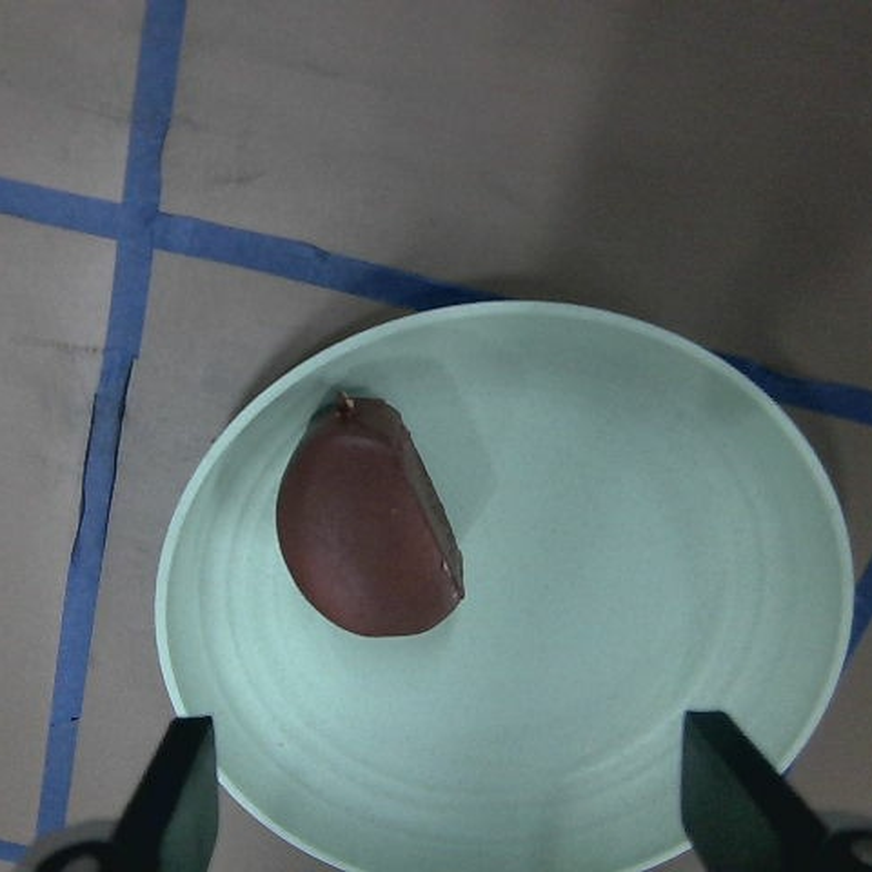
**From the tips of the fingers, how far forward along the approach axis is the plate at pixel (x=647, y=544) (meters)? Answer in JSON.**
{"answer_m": 0.10}

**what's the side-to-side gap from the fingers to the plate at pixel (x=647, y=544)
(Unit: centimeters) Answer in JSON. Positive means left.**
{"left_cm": -7}

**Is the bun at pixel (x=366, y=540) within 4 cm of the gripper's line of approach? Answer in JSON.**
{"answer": true}

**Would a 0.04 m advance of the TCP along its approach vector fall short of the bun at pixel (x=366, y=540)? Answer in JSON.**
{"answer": true}

